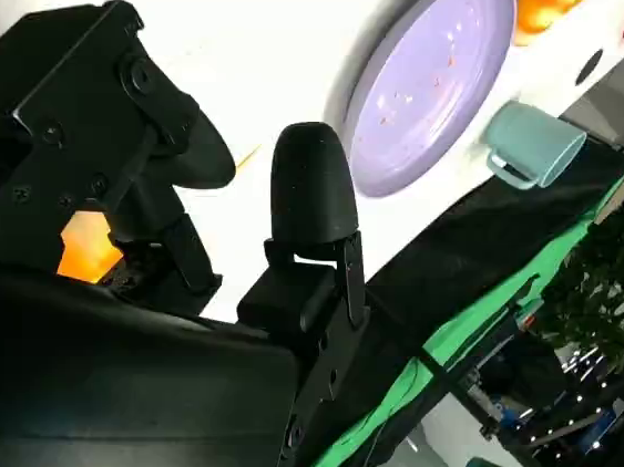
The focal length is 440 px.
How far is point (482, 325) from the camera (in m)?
1.074
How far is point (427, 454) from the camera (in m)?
1.606
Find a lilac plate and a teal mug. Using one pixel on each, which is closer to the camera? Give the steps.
Lilac plate: at (428, 79), depth ≈ 37.1 cm
Teal mug: at (529, 139), depth ≈ 51.0 cm
Compare the depths: 37.1 < 51.0
Answer: lilac plate
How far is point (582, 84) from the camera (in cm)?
68.8
